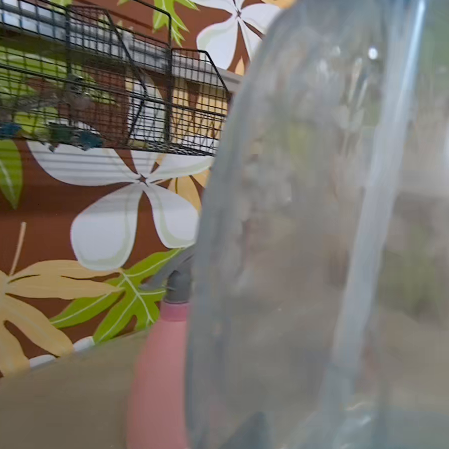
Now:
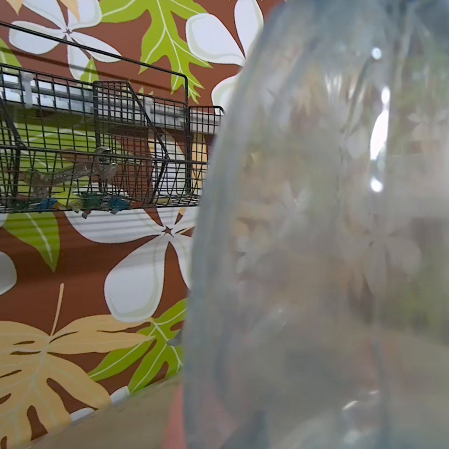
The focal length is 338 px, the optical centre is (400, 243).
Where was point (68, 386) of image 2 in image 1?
[27, 331]
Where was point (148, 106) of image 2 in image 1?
[126, 41]
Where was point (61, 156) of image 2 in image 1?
[27, 82]
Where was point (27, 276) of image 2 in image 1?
out of view
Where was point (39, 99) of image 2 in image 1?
[3, 16]
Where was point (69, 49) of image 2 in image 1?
out of view
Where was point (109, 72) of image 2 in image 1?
out of view
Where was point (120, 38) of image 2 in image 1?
out of view
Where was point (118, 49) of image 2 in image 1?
out of view
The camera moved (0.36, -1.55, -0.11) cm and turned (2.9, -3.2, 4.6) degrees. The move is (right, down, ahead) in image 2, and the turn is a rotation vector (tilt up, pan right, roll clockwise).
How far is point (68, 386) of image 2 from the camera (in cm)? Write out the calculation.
In image 1: (27, 331)
Lens distortion: small, but non-square pixels can throw off triangulation
Depth ≈ 45.6 cm
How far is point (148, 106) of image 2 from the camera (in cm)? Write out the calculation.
In image 1: (126, 41)
Lens distortion: small, but non-square pixels can throw off triangulation
Depth ≈ 46.1 cm
